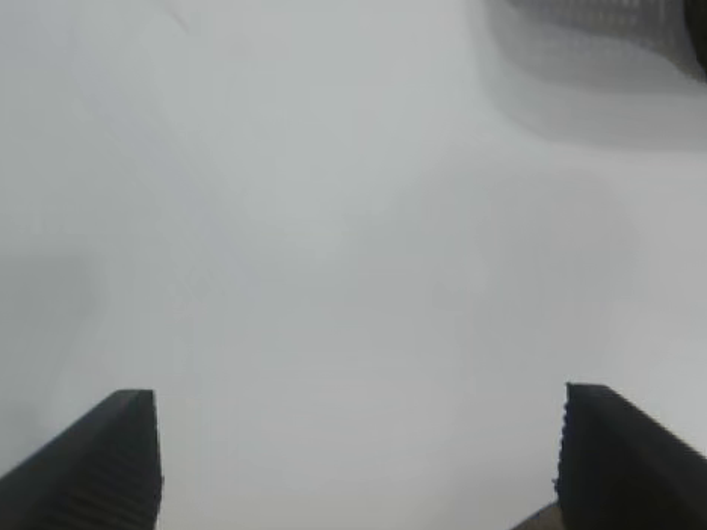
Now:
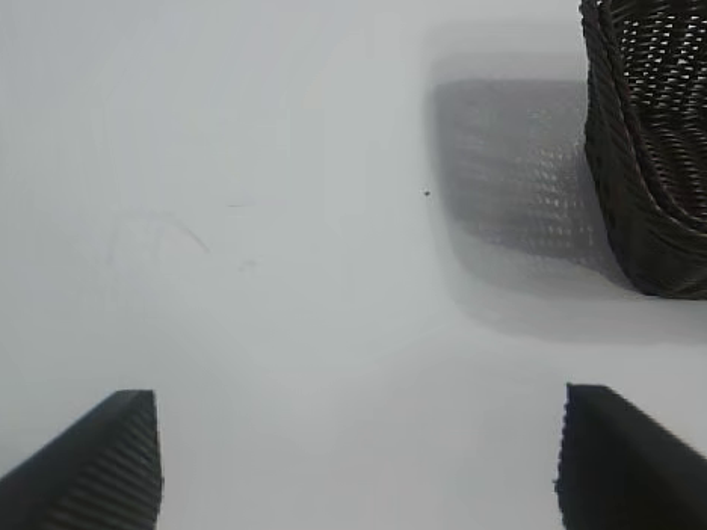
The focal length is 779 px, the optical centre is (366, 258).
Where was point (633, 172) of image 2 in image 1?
out of view
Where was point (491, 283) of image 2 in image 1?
[534, 72]
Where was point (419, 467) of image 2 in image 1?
[437, 298]
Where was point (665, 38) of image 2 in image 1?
out of view
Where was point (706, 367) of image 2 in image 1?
out of view
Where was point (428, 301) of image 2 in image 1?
[456, 96]
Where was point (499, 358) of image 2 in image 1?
[537, 169]
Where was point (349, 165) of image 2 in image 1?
out of view
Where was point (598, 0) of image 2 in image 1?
out of view
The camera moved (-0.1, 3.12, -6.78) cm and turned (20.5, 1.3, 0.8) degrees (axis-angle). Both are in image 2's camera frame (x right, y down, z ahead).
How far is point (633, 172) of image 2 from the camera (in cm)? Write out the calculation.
Same point in image 1: out of view, so can't triangulate
Depth ≈ 36.7 cm
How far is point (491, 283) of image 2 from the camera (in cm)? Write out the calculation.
Same point in image 1: (534, 72)
Lens distortion: small
With the camera's turn undone = (534, 72) rotated by (-20.5, -1.3, -0.8) degrees = (512, 353)
Shift in y = 353 - 283 = 70 px
Pixels from centre = 353 - 258 = 95 px
Depth = (focal length * move down - pixels from centre * move ahead) / shift = (779 * 3.12 - 95 * (-6.78)) / 70 = (2430.48 - (-644.1)) / 70 = 3074.58 / 70 = 43.9 cm
